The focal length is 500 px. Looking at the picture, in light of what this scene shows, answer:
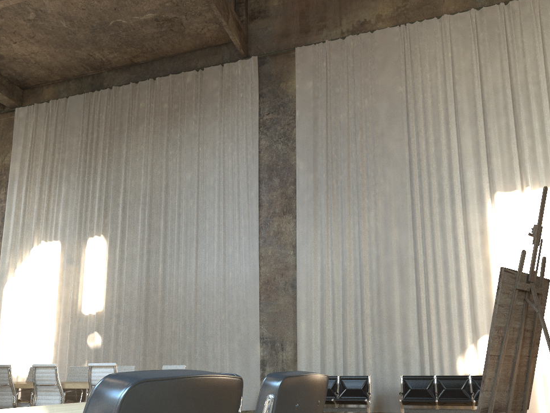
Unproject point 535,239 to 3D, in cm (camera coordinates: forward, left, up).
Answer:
(339, -175, -23)

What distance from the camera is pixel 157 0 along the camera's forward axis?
40.5ft

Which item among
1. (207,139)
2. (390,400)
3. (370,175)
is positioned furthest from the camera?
(207,139)

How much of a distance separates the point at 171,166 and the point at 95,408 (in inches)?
488

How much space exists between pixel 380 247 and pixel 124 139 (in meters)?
7.50

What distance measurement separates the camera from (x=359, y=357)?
33.3ft

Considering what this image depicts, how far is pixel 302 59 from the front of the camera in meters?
12.8

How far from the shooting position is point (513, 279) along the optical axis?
3.26 meters

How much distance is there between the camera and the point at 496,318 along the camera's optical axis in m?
3.14

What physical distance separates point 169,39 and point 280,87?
326cm

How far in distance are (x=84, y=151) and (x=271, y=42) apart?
19.0 ft

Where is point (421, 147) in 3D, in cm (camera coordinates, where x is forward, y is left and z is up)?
(1112, -314, 125)

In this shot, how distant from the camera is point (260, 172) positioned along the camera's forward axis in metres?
12.4

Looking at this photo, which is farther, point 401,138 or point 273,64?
point 273,64

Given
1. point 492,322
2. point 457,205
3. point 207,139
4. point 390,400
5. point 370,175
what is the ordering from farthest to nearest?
point 207,139
point 370,175
point 457,205
point 390,400
point 492,322

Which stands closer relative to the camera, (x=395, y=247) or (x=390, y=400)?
(x=390, y=400)

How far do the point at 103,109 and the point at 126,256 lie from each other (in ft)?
14.3

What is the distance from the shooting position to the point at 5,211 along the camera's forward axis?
14.4 metres

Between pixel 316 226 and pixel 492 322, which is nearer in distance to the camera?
pixel 492 322

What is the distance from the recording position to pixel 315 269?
11.0 m

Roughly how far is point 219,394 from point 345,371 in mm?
9537

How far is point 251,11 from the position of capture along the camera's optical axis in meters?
13.9

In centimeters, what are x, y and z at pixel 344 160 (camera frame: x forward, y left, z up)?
(1157, -157, 101)
